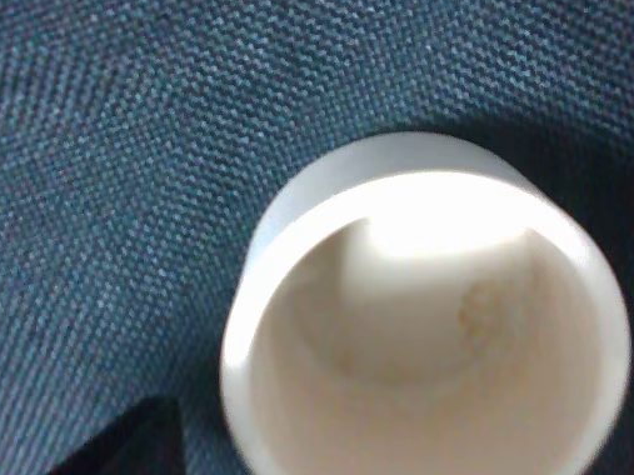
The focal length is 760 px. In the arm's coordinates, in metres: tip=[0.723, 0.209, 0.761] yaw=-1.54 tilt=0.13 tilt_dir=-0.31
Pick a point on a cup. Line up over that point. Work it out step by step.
Cup: at (424, 345)
Spot straight below the gripper: (401, 445)
Gap right in the picture ≈ 0.005 m
Gap up in the picture ≈ 0.012 m
Picture right, in the arm's axes = (cos(yaw), sin(yaw)) = (cos(-1.54), sin(-1.54)) = (0.031, -1.000)
Picture up, in the arm's axes = (-sin(yaw), cos(yaw)) = (1.000, 0.031)
Move = gap right × picture right + gap up × picture up = 0.005 × (0.031, -1.000) + 0.012 × (1.000, 0.031) = (0.012, -0.005) m
Goal = tip + move = (0.723, 0.209) + (0.012, -0.005) = (0.735, 0.204) m
Length of the move = √(0.012² + (-0.005)²) = 0.013 m
Lined up before moving (within 0.02 m)? 0.013 < 0.02, so yes
